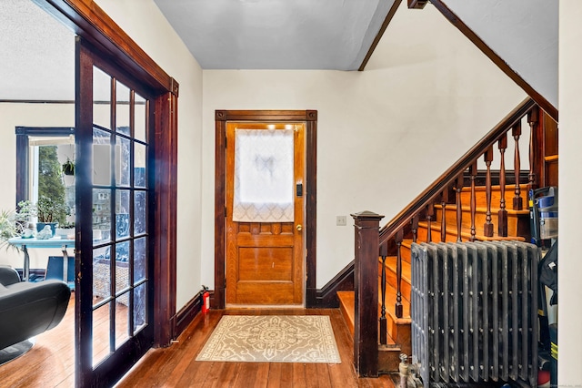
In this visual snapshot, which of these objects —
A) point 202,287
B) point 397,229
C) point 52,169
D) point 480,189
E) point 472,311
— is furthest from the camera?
point 52,169

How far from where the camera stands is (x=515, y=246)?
5.99 ft

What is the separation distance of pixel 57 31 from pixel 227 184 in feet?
6.45

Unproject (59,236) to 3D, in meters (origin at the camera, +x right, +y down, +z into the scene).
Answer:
(-2.97, 0.54, 3.81)

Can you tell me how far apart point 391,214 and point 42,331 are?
328cm

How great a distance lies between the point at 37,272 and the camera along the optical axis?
13.7ft

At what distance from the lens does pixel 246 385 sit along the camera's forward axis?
6.27 ft

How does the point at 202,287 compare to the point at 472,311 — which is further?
the point at 202,287

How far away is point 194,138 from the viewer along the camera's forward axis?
120 inches

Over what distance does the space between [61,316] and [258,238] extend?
5.95 ft

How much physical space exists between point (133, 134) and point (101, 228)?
2.32ft

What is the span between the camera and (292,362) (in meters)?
2.17

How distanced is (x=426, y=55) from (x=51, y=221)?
519 centimetres

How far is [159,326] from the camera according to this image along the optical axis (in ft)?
7.84

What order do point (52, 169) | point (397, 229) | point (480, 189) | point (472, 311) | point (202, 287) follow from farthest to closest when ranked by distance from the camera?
point (52, 169) → point (202, 287) → point (480, 189) → point (397, 229) → point (472, 311)

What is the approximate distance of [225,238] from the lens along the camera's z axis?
3.32 m

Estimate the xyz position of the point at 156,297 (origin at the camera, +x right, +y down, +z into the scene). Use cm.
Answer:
(-108, 83, 239)

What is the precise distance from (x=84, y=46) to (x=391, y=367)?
8.97ft

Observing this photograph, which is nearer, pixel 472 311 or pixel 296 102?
pixel 472 311

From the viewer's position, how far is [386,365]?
205 centimetres

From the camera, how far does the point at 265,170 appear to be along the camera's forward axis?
3.29 m

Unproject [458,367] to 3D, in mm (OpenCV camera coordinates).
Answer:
(1013, 1045, 1791)

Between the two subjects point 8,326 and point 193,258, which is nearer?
point 8,326
